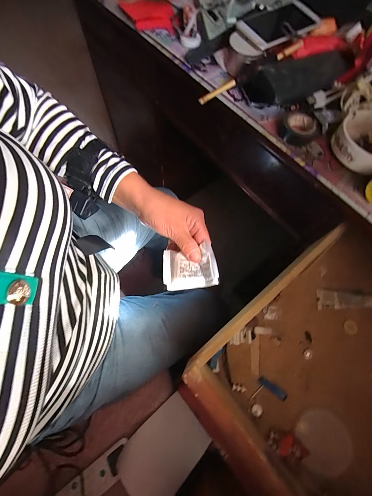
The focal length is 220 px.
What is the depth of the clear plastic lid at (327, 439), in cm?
35.3
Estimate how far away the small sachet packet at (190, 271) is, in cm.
29.3
